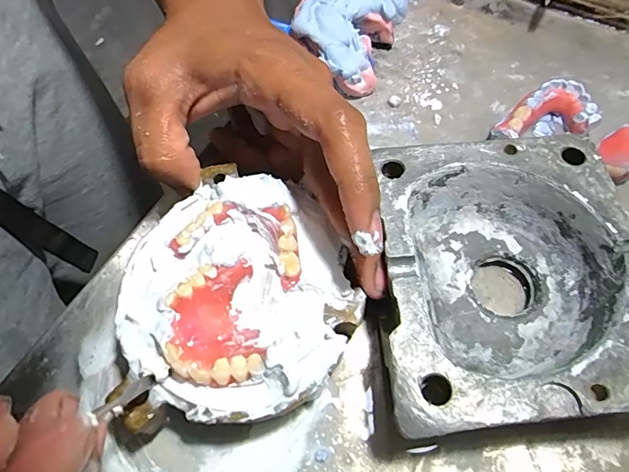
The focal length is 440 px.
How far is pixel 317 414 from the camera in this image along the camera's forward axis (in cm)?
18.9

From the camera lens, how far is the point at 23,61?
38.9cm

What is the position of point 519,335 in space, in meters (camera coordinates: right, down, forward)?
(0.094, 0.045, 0.195)

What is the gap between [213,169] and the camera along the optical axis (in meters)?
0.22

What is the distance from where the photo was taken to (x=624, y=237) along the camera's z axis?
18.1cm

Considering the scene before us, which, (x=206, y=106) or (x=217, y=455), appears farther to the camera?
(x=206, y=106)

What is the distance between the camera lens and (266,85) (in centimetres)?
18.3

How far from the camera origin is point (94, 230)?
1.734ft

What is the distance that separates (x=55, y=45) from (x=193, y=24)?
0.952 feet

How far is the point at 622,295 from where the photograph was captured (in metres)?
0.17

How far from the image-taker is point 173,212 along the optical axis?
206mm

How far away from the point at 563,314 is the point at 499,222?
5.4 cm

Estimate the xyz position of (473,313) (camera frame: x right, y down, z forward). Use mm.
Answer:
(75, 36, 201)

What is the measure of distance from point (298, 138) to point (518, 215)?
0.385 feet

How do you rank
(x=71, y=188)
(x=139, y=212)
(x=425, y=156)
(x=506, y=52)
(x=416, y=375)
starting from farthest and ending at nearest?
(x=139, y=212) → (x=71, y=188) → (x=506, y=52) → (x=425, y=156) → (x=416, y=375)

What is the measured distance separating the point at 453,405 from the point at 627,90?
26.1cm

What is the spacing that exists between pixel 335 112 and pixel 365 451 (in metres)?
0.14

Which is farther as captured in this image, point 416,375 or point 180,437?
point 180,437

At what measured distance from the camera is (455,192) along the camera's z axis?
21.8cm

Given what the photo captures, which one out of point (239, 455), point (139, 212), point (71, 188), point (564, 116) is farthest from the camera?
point (139, 212)

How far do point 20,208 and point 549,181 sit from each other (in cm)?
41.2

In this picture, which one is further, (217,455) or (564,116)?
(564,116)

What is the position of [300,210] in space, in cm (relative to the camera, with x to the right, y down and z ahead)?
(-0.6, -1.2, 20.9)
